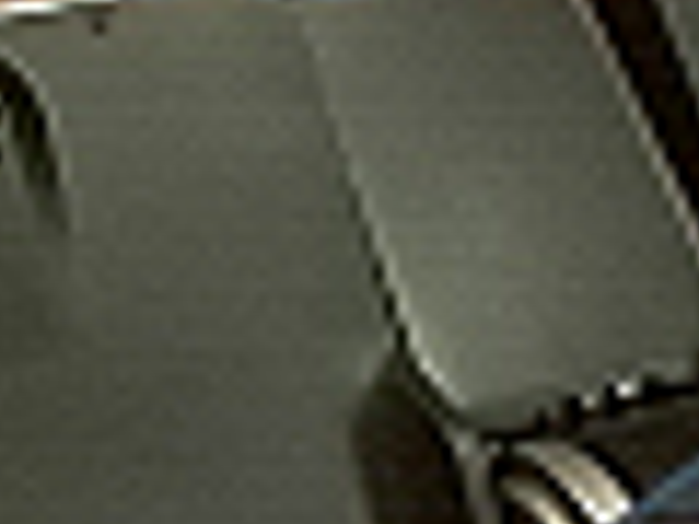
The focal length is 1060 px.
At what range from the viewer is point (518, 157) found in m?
0.53

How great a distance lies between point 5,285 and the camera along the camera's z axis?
1.372ft

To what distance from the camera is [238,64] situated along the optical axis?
1.539 ft

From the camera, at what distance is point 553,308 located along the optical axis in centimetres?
50.5

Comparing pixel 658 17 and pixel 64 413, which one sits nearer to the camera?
pixel 64 413

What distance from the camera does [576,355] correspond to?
49.9 cm

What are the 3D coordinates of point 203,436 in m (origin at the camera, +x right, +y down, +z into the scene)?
(-0.058, 0.070, 0.419)

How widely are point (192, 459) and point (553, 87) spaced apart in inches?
10.81

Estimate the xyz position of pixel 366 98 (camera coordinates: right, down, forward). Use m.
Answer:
(0.008, -0.080, 0.523)

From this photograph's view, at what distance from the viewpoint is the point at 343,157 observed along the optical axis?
467mm

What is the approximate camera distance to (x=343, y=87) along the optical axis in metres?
0.52

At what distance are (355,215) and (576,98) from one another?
0.528 feet

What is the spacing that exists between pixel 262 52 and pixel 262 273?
4.06 inches

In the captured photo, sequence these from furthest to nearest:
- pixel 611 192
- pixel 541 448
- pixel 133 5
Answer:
1. pixel 611 192
2. pixel 133 5
3. pixel 541 448

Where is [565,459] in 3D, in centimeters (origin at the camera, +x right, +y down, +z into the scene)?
(7.7, 7.2, 38.4)

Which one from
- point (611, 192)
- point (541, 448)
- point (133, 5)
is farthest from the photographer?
point (611, 192)

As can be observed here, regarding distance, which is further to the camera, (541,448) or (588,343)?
(588,343)

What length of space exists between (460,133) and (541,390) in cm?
13.4

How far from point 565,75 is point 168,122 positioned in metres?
0.22

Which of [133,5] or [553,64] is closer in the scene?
[133,5]

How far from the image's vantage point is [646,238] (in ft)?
1.75

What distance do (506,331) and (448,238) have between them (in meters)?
0.05

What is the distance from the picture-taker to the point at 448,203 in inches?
20.15
